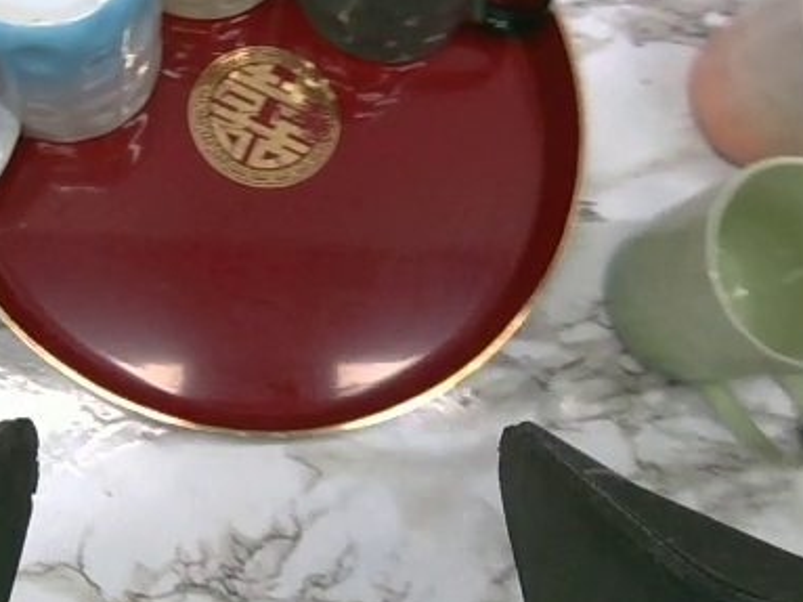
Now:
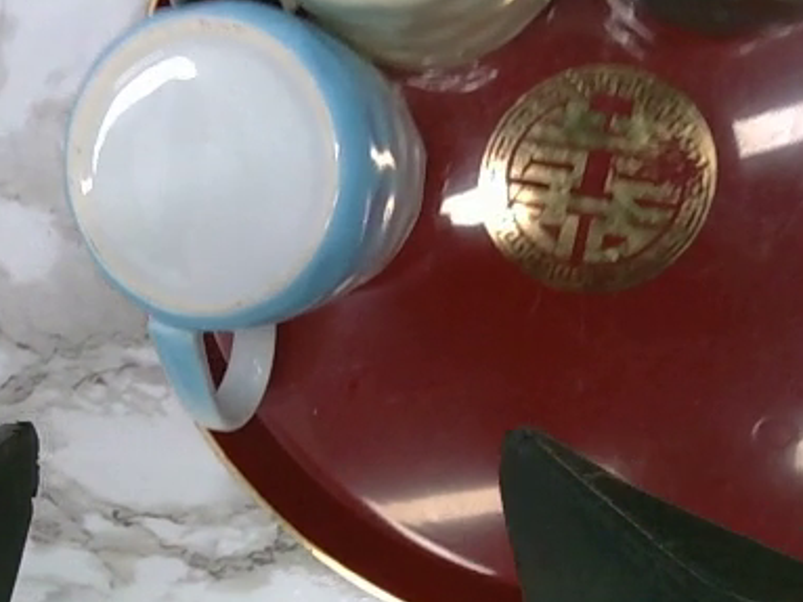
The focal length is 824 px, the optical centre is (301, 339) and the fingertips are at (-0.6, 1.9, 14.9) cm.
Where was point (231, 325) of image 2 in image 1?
[21, 38]
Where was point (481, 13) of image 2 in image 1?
out of view
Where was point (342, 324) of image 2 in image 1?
[67, 164]
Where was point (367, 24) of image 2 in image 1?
out of view
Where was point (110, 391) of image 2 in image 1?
out of view
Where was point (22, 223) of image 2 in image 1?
out of view
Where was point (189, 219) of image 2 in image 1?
out of view
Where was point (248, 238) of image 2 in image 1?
out of view
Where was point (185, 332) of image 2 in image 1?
out of view
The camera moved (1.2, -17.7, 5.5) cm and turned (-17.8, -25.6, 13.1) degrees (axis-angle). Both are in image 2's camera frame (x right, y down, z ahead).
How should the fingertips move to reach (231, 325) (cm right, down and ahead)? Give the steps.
Same point in image 1: (21, 38)
Lens distortion: small
With the camera's turn undone = (21, 38) rotated by (17.8, 25.6, -13.1) degrees = (288, -225)
Parallax in y = -225 - 325 = -550 px
Pixels from centre = -225 - 339 = -564 px
Depth = (focal length * move down - pixels from centre * move ahead) / parallax = (824 * (-17.7) - (-564) * 5.5) / (-550) = (-14584.8 - (-3102)) / (-550) = -11482.8 / (-550) = 20.9 cm
Right of the camera = (x - centre x) * depth / focal length = (231 - 301) * 20.9 / 824 = -1.8 cm
Down from the camera = (y - centre y) * depth / focal length = (325 - 339) * 20.9 / 824 = -0.4 cm
Offset = (right, down, depth) - fingertips = (-1.8, -0.4, 20.9) - (-0.6, 1.9, 14.9) = (-1.2, -2.3, 6.0) cm
If I closed now, would that point be between the fingertips? no
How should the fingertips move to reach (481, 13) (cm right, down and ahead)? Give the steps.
Same point in image 1: out of view, so can't triangulate
Depth ≈ 21.3 cm
Right of the camera = (x - centre x) * depth / focal length = (481 - 301) * 21.3 / 824 = 4.7 cm
Down from the camera = (y - centre y) * depth / focal length = (13 - 339) * 21.3 / 824 = -8.4 cm
Offset = (right, down, depth) - fingertips = (4.7, -8.4, 21.3) - (-0.6, 1.9, 14.9) = (5.3, -10.3, 6.4) cm
If I closed now, would that point be between the fingertips? no
